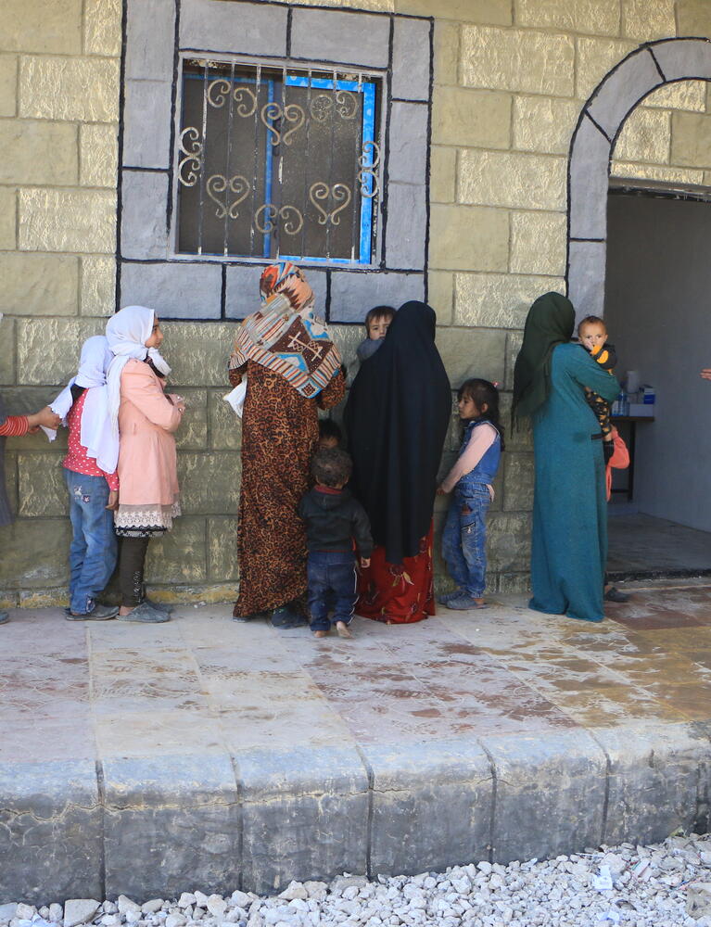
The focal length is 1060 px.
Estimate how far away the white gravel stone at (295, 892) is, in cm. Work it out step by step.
Edge pixels: (278, 896), (307, 893)
True size ~ 8.9 cm
Size in the image = sqrt((307 - 278)**2 + (896 - 893)**2) = 29 px
Depth = focal length * true size / size in the image = 1060 * 8.9 / 29 = 325.3 cm
